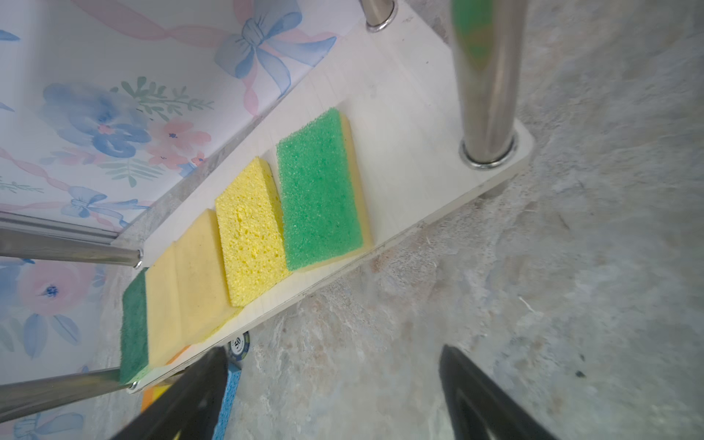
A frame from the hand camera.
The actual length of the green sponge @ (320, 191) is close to 12.0 centimetres.
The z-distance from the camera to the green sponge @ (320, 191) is 20.0 centimetres.
